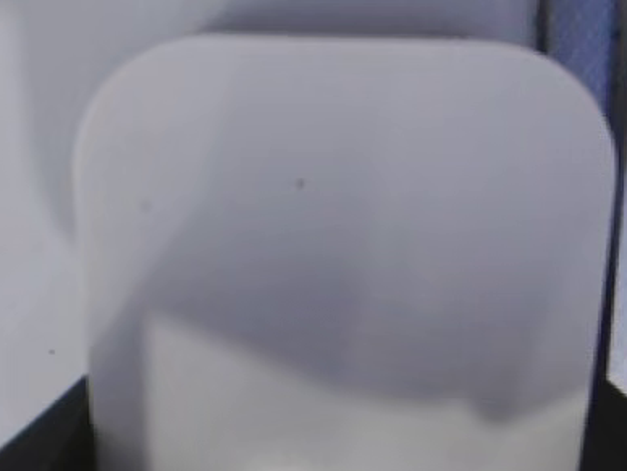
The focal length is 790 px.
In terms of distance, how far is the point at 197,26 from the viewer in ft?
0.364

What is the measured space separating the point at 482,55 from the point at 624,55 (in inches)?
1.35

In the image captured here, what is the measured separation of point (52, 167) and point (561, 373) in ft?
0.253

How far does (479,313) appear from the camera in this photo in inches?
3.72

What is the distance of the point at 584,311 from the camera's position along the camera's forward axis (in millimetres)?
95

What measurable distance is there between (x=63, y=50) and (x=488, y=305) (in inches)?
2.65

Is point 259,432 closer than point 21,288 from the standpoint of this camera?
Yes

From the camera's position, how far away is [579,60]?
11.2 centimetres

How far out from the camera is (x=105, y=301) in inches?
3.76

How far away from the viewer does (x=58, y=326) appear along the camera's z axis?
0.130 m

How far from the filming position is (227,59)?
89mm

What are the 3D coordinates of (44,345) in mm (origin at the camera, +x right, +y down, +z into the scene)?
(-44, 18, 131)

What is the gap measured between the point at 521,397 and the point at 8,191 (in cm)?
7.9

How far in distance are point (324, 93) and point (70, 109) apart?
0.145 ft

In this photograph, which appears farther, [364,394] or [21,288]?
[21,288]

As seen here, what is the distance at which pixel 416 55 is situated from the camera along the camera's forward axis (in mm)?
89

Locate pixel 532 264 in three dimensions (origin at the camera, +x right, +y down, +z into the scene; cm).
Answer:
(2.6, 0.3, 9.3)

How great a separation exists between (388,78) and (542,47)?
1.38 inches

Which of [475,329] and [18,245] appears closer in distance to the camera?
[475,329]

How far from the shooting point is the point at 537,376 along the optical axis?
97mm

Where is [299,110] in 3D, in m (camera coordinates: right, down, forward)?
(-0.002, -0.014, 0.090)
